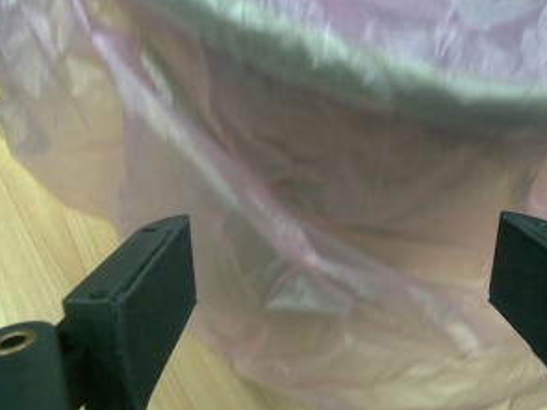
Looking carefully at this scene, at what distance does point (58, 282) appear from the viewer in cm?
24.9

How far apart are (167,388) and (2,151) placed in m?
0.208

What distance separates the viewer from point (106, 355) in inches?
2.53

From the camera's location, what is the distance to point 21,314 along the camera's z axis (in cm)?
23.5

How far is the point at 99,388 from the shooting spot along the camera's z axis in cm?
6.6

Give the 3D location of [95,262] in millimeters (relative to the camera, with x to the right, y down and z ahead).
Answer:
(-110, 36, 260)

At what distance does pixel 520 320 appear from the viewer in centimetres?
8.2

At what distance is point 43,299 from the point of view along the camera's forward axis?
242mm

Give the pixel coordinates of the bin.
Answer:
(360, 167)

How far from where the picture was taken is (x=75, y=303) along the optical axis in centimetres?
6.3

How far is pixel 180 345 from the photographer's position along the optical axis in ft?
0.779

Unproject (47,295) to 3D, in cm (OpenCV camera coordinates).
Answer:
(-13.0, 5.3, 24.4)
